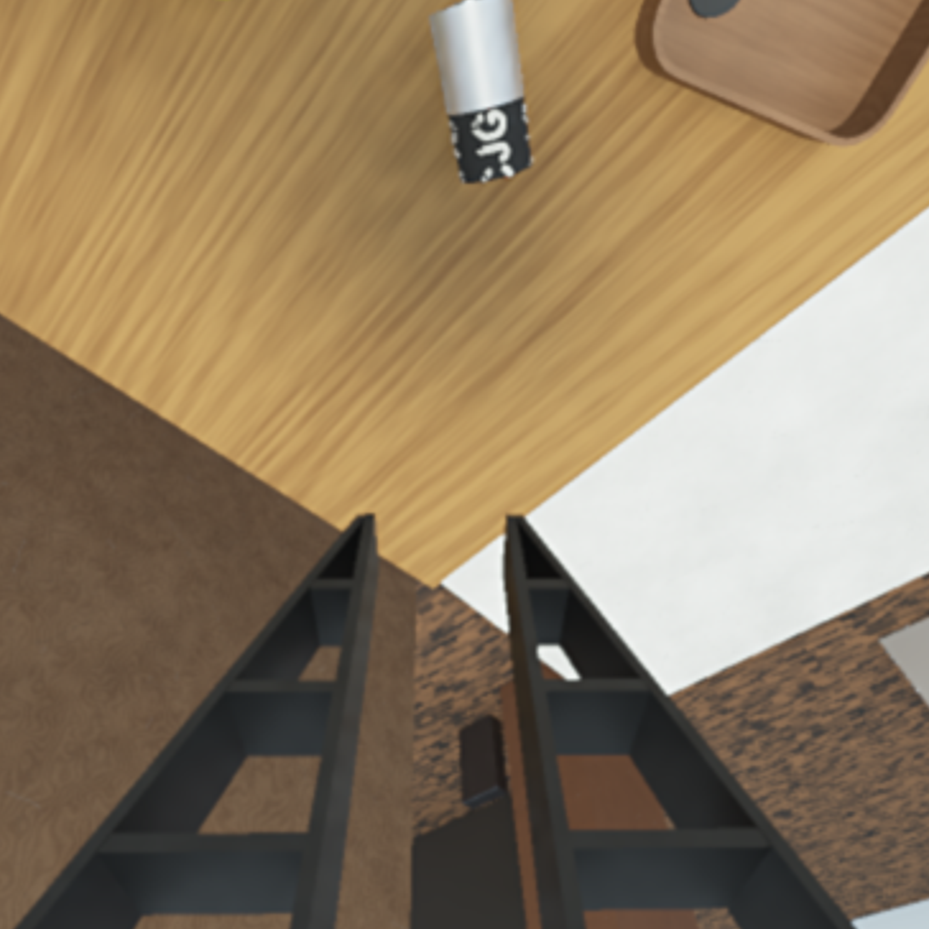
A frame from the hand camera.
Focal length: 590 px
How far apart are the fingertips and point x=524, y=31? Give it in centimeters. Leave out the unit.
24.8
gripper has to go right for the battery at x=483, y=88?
Yes
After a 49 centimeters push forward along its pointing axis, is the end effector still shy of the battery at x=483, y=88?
No
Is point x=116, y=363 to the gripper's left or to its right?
left
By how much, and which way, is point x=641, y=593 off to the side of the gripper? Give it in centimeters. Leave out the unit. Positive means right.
15.4
